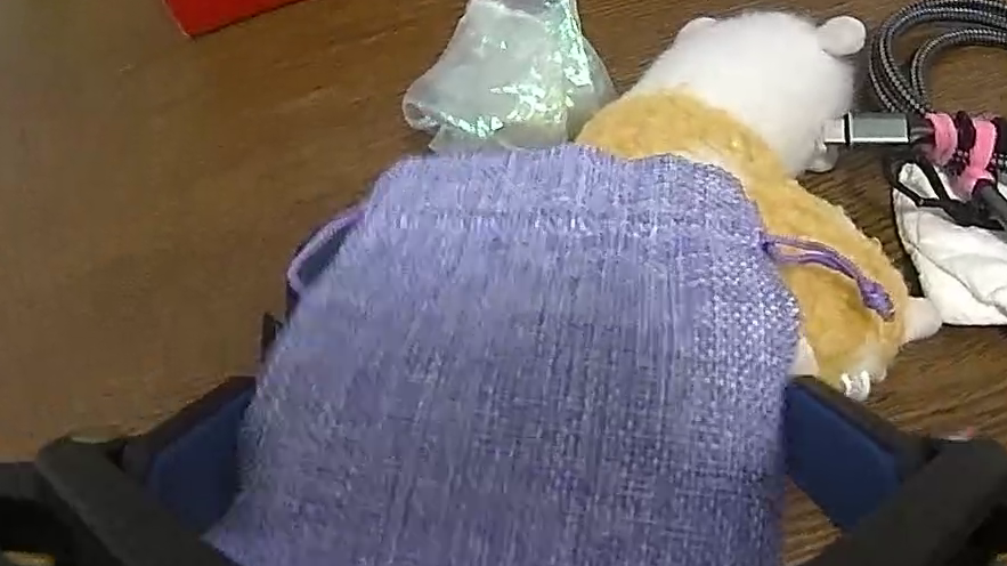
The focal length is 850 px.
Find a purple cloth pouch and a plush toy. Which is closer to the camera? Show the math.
Purple cloth pouch: at (519, 406), depth ≈ 13.4 cm
Plush toy: at (747, 93), depth ≈ 23.1 cm
Comparison: 13.4 < 23.1
Closer: purple cloth pouch
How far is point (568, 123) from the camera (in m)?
0.24
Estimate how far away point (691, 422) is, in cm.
13.1
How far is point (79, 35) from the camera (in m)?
0.40
